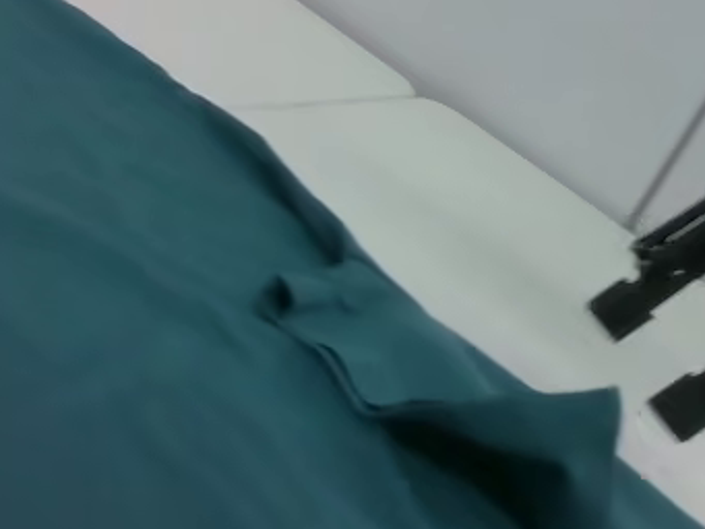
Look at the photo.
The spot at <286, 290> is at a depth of 21.0 inches.
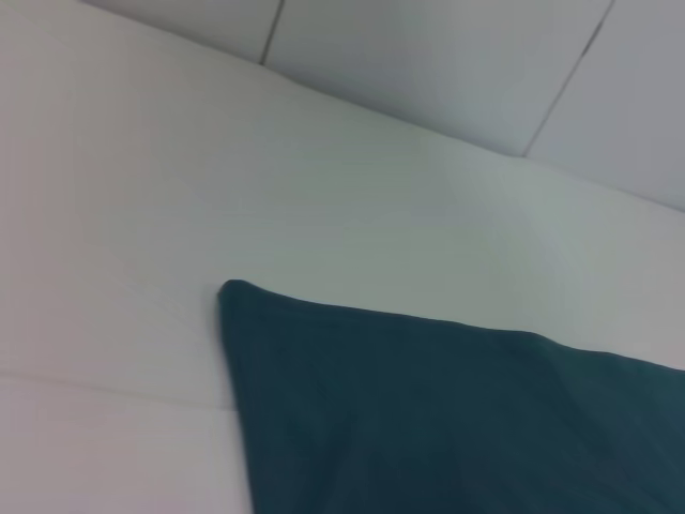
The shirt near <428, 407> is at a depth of 14.8 inches.
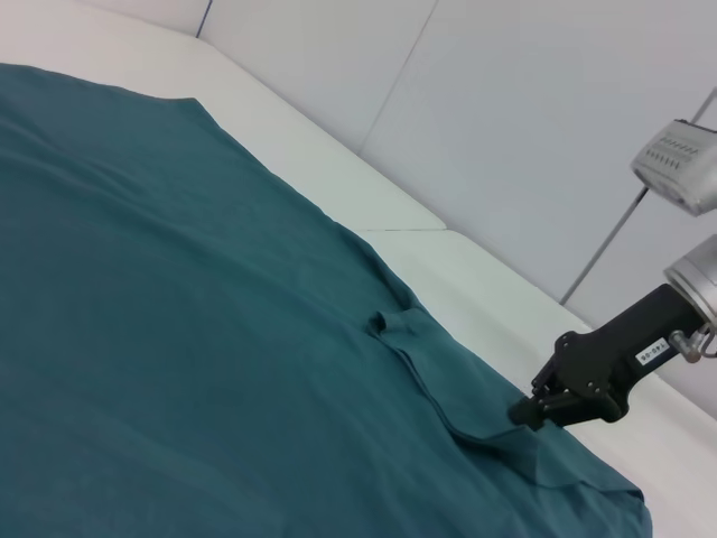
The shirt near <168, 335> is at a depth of 16.1 inches.
